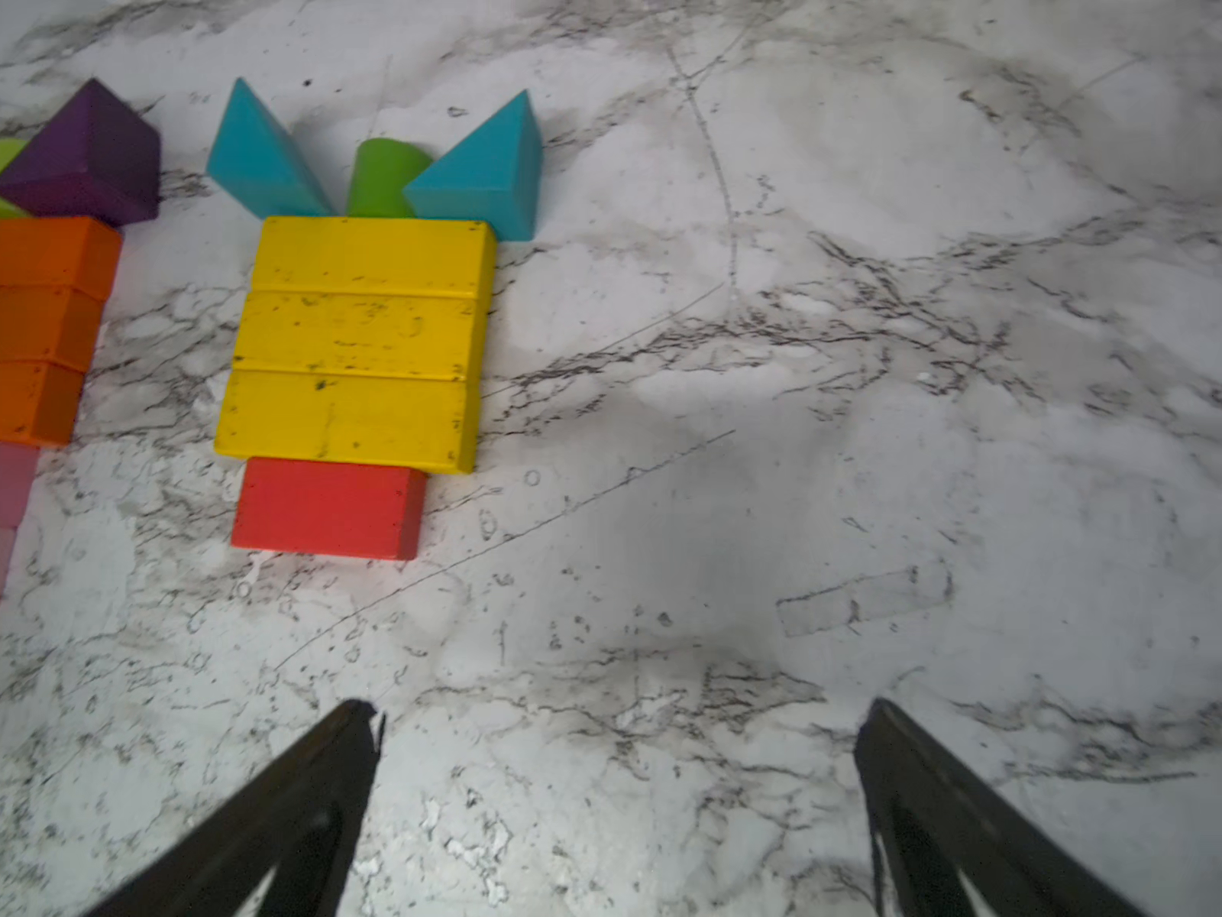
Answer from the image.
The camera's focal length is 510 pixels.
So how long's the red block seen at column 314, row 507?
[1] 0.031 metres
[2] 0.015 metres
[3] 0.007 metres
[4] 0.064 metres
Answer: 4
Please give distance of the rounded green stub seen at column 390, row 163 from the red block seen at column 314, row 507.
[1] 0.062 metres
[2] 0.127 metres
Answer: 2
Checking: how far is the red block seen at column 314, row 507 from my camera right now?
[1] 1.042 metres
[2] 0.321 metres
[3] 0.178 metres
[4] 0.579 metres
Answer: 3
